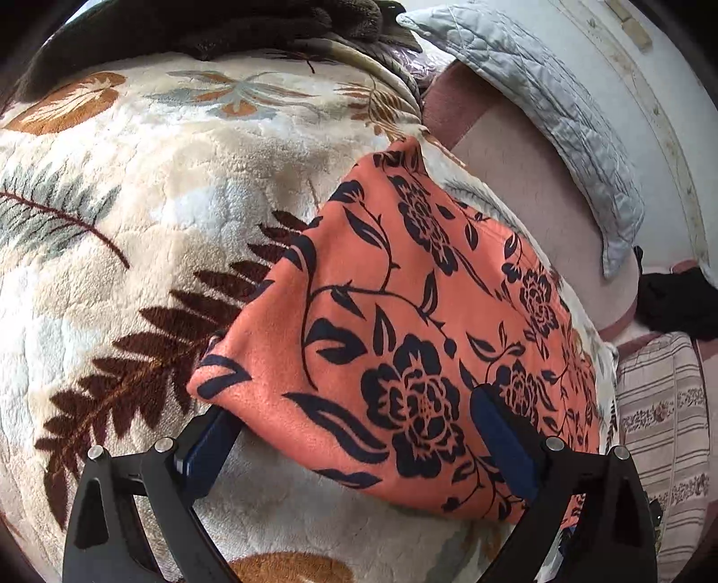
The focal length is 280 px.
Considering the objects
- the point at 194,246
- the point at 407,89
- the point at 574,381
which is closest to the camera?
the point at 194,246

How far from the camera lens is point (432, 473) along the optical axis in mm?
111

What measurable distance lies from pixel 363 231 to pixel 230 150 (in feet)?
0.289

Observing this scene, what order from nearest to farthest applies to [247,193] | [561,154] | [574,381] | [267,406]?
[267,406], [247,193], [574,381], [561,154]

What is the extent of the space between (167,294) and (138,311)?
0.59 inches

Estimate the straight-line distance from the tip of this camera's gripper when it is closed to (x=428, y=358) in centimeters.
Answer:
4.1

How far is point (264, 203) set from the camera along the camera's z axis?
13.6cm

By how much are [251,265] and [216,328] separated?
36 mm

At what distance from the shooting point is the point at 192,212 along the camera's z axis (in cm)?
10.7

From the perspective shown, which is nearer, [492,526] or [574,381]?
[492,526]

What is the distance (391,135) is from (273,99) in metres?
0.145

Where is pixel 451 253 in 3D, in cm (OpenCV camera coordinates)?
(6.9, -4.1, 19.2)

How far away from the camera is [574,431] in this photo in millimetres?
200

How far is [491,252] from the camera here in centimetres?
23.9

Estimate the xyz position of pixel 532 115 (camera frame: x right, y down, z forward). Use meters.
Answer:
(0.272, -0.301, 0.285)

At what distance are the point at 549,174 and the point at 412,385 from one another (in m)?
0.481

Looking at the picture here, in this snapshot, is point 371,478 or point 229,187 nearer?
point 371,478

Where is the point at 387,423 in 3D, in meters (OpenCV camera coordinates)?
(0.013, 0.049, 0.111)

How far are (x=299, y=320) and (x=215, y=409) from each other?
4.7 cm

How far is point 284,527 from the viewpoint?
0.090 meters

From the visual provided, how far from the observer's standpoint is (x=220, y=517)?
78 mm

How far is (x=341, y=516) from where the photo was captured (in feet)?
0.341

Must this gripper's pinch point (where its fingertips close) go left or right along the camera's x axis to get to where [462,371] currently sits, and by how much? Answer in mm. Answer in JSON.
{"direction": "right", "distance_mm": 64}

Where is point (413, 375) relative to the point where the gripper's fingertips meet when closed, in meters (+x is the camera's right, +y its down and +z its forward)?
(0.028, -0.001, 0.003)

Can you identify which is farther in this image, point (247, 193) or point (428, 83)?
point (428, 83)

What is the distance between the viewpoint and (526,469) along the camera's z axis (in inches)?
2.42

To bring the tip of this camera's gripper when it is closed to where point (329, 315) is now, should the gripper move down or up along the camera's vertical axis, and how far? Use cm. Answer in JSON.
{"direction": "up", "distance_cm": 3.2}
